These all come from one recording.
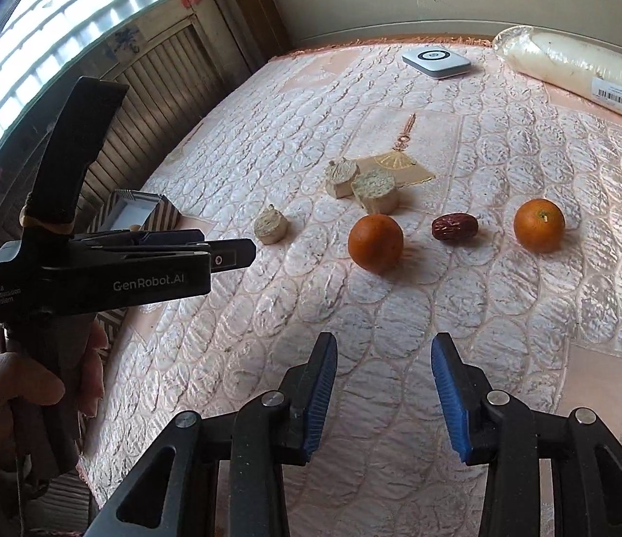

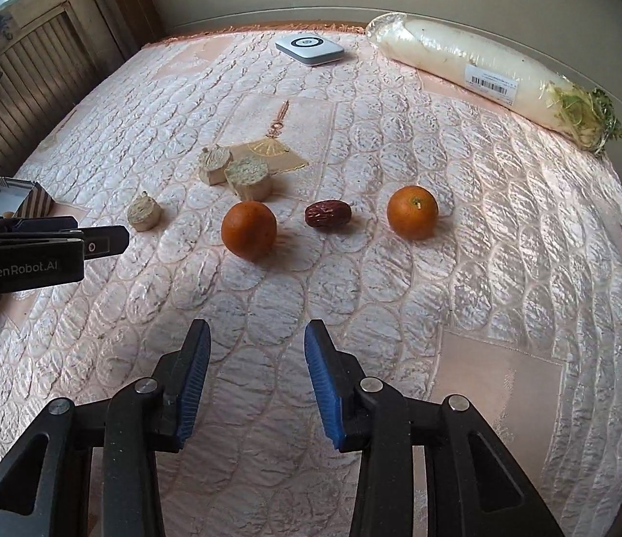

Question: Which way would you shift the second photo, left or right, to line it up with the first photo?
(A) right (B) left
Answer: A

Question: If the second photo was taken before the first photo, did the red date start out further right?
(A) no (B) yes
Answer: A

